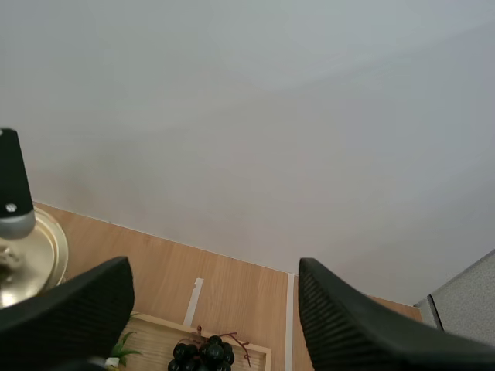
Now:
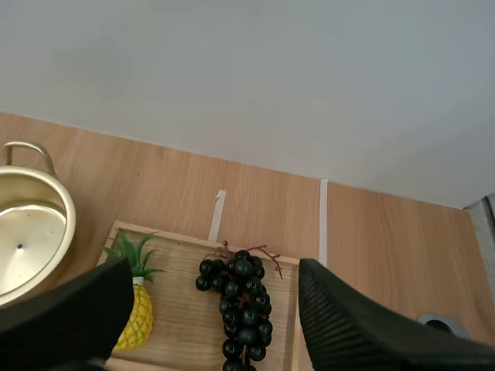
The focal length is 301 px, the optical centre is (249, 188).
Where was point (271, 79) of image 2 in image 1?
[248, 189]
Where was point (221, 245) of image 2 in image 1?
[195, 330]
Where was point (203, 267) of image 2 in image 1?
[177, 350]
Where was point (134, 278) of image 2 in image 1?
[111, 359]
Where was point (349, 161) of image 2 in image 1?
hidden
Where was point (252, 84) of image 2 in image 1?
[233, 191]
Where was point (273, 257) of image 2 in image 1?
[242, 345]
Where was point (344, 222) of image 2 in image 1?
hidden
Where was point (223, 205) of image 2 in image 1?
[199, 292]
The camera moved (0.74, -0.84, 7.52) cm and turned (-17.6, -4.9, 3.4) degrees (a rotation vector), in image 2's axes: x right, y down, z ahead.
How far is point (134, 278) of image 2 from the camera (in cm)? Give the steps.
Match in image 1: (111, 359)
Lens distortion: small
With the camera's turn undone = (111, 359) rotated by (17.6, 4.9, -3.4) degrees = (161, 255)
Shift in x = 161 - 134 = 27 px
Pixels from centre = 161 - 249 = -88 px
Depth = (focal length * move right - pixels from centre * move ahead) / shift = (301 * 0.74 - (-88) * 7.52) / 27 = (222.74 - (-661.76)) / 27 = 884.5 / 27 = 32.8 cm
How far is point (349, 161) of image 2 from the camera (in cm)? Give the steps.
Match in image 1: hidden, so can't triangulate
Estimated depth: about 45.9 cm
